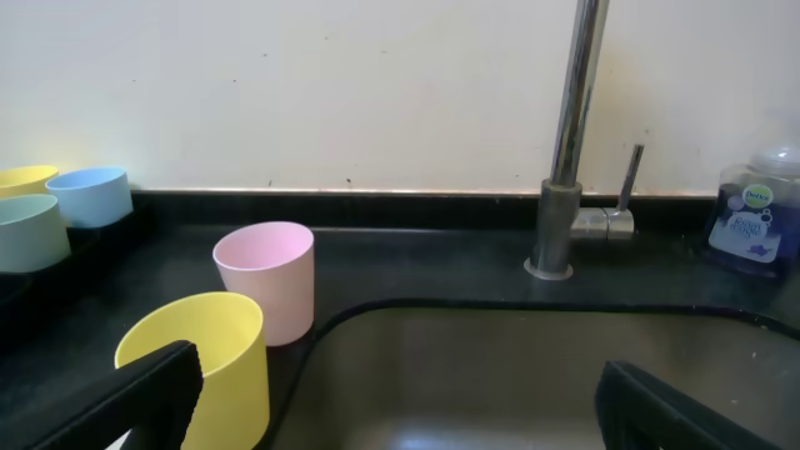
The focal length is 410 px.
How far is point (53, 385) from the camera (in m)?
0.303
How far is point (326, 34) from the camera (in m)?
0.438
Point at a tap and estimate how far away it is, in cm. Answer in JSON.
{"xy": [569, 149], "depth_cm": 36.5}
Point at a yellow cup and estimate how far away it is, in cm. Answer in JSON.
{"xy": [235, 398], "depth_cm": 21.6}
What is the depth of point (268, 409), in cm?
25.6
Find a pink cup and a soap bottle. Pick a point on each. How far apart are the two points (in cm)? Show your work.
Pink cup: pixel (266, 280), depth ≈ 29.6 cm
Soap bottle: pixel (756, 214), depth ≈ 38.6 cm
Offset in the image plane ≈ 43.9 cm
Depth offset = 38.6 - 29.6 = 9.0 cm
Distance = √(offset in the image plane² + depth offset²) = √(43.9² + 9.0²) = 44.8 cm
